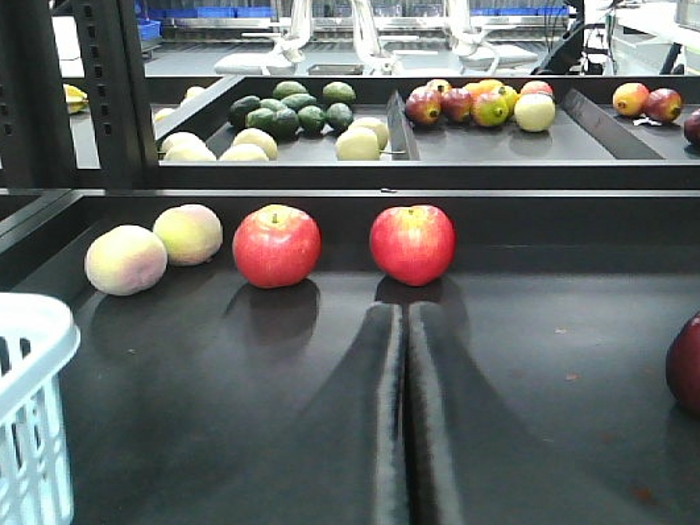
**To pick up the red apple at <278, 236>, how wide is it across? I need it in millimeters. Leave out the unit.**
97

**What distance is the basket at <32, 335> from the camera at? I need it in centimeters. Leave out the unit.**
39.7

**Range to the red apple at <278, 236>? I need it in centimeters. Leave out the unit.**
71.4

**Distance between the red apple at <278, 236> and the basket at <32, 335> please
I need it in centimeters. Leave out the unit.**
33.1

